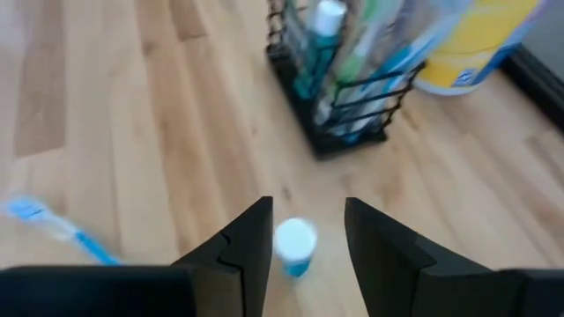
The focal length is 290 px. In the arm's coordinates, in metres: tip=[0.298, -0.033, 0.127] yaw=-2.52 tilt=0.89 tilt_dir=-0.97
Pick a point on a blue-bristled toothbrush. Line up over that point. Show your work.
Blue-bristled toothbrush: pixel (26, 208)
Spot straight below the gripper: (299, 242)
Error right in the picture ≈ -0.219 m
Error up in the picture ≈ 0.045 m
Picture right, in the arm's axes = (cos(yaw), sin(yaw)) = (cos(-2.52), sin(-2.52)) = (-0.813, -0.582)
Picture up, in the arm's axes = (-sin(yaw), cos(yaw)) = (0.582, -0.813)
Move = error right · picture right + error up · picture up = -0.219 · (-0.813, -0.582) + 0.045 · (0.582, -0.813) = (0.204, 0.091) m
Goal = tip + move = (0.298, -0.033) + (0.204, 0.091) = (0.502, 0.058) m
Distance to move = √(0.204² + 0.091²) = 0.223 m
Lined up before the move (within 0.02 m)? 0.223 ≥ 0.02, so no
